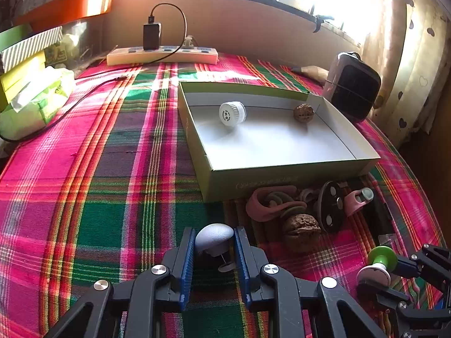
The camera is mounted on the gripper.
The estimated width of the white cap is 1.2in.
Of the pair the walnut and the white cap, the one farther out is the walnut.
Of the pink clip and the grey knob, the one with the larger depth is the pink clip.
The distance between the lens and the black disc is 5.6in.
